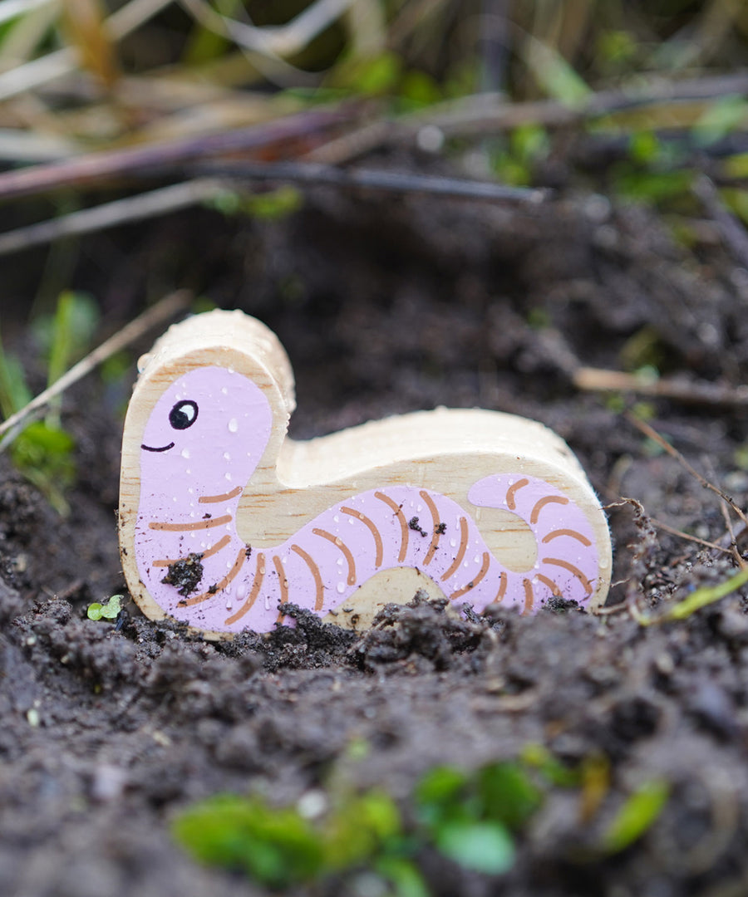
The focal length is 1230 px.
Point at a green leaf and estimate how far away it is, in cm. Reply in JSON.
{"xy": [250, 840], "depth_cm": 13.6}
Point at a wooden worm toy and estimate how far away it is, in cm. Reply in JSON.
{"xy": [335, 497], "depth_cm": 18.7}
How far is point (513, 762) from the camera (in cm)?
14.2
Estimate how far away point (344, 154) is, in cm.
27.3
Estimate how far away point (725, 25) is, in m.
0.325
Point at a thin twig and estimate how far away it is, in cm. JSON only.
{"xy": [367, 178], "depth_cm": 25.1}
